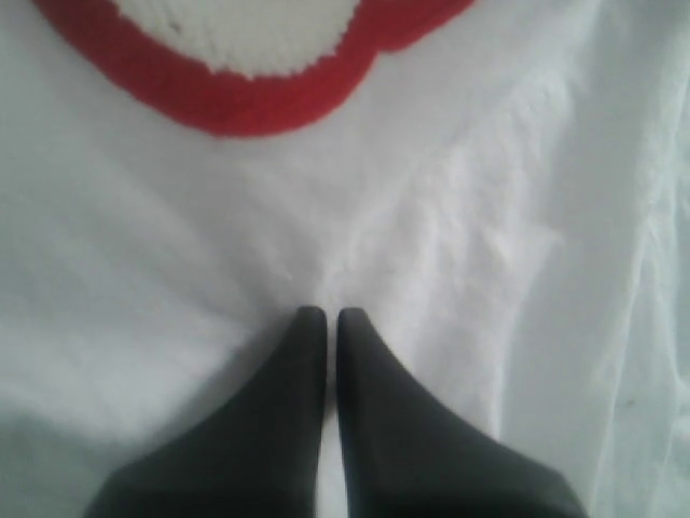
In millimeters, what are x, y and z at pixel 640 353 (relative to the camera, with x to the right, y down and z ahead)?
(124, 49, 223)

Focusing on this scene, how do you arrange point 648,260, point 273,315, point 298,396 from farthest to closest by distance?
point 648,260
point 273,315
point 298,396

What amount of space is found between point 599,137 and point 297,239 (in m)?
0.126

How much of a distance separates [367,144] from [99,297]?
69 millimetres

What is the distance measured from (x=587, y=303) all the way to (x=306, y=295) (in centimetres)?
12.0

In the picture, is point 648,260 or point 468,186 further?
point 648,260

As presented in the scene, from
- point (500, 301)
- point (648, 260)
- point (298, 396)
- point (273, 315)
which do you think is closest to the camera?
point (298, 396)

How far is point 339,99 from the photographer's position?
0.406 ft

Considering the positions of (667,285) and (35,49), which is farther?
(667,285)

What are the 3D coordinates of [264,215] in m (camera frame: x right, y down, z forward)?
(-0.017, -0.004, 0.115)

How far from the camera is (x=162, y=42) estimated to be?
0.323 ft

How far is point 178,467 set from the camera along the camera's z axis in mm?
63

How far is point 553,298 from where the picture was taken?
18.5 centimetres

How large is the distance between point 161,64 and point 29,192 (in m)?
0.032

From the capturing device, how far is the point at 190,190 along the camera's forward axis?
0.106m

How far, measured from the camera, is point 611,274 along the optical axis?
20.1 cm

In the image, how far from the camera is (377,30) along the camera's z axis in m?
0.125

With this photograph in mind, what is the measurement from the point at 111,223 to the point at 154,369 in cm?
3.0

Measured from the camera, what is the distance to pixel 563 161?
0.583 feet

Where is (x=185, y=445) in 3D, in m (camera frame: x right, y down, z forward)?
(-0.020, 0.027, 0.070)

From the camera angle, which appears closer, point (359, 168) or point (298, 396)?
point (298, 396)

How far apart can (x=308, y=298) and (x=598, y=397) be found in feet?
0.466

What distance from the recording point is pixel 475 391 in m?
0.163
